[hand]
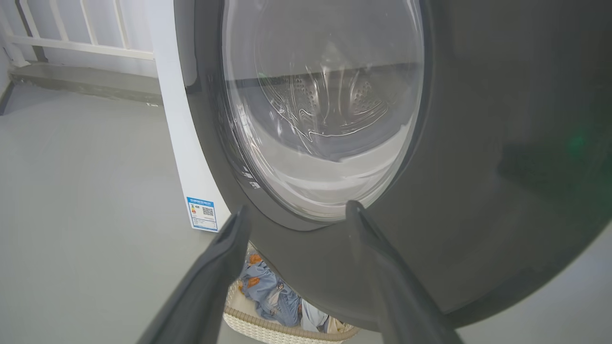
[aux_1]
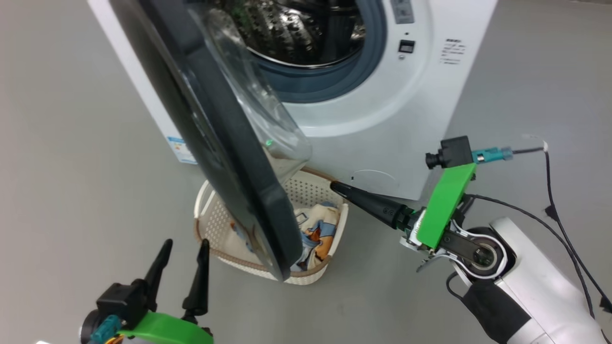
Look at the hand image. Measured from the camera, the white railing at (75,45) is 116.6 cm away.
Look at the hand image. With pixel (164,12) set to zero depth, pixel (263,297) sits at 13.1 cm.
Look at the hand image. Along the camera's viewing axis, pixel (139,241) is 58.1 cm out.
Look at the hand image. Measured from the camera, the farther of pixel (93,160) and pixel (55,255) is pixel (93,160).
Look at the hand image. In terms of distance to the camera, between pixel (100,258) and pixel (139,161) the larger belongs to pixel (139,161).
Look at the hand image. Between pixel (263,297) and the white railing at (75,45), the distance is 159.5 cm.
